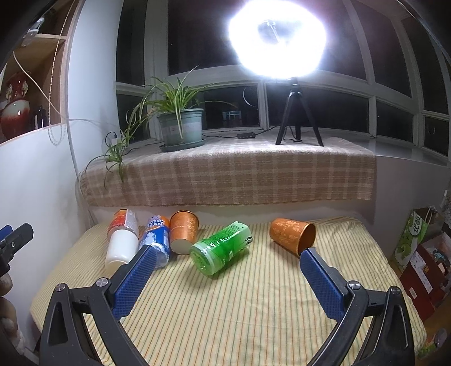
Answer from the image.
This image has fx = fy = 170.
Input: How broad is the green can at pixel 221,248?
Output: 2.4 inches
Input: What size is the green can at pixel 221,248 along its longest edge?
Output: 5.0 inches
